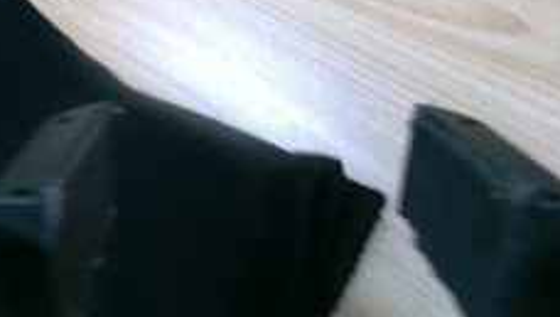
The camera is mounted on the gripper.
[request] What is the distance between the camera and the sock seen at (227, 242)?
[reply] about 0.151 m
[request] Compute the depth of pixel (136, 13) in camera coordinates.
[reply] about 0.190 m
[request] Distance of pixel (477, 106) from the lens?
[reply] about 0.172 m
[request] How far are the sock seen at (227, 242) and pixel (136, 13) from each other?
[reply] about 0.095 m
[request] Need depth of pixel (364, 210) from the camera.
[reply] about 0.156 m
[request] Camera distance of pixel (195, 254)?
[reply] about 0.150 m
